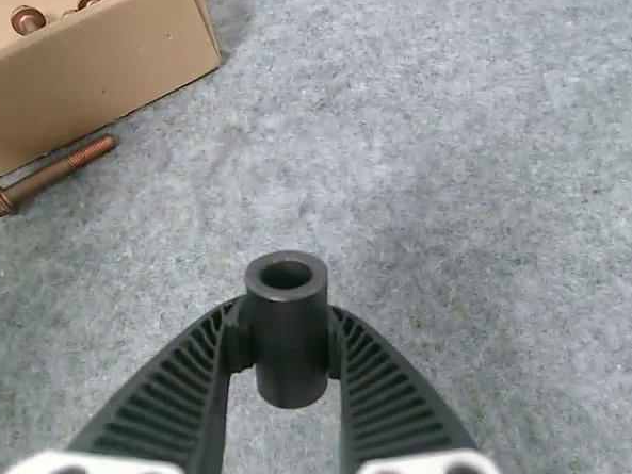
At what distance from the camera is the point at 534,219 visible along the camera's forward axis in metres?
0.24

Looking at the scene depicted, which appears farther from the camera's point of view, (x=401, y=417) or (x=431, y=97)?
(x=431, y=97)

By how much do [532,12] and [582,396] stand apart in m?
0.22

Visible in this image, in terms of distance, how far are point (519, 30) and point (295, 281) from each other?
0.24 meters

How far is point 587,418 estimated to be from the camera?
0.20 meters

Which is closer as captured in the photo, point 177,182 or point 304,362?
point 304,362

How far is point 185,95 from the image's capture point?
295 millimetres

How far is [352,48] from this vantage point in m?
0.29

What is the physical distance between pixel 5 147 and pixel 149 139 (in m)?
0.08

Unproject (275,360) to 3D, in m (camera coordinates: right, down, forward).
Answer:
(-0.010, 0.031, 0.122)

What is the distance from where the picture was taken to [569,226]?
235 millimetres

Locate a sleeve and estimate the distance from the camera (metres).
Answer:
[286,332], 0.117 metres

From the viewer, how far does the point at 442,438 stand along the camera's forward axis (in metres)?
0.08

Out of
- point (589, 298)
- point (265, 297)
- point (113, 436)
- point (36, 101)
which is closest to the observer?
point (113, 436)

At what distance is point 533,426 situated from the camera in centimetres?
20.3

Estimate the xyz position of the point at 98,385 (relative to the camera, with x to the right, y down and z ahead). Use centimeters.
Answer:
(-10.4, 7.1, 23.1)

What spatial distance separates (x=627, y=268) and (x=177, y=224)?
223 millimetres

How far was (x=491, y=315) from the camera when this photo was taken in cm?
22.2
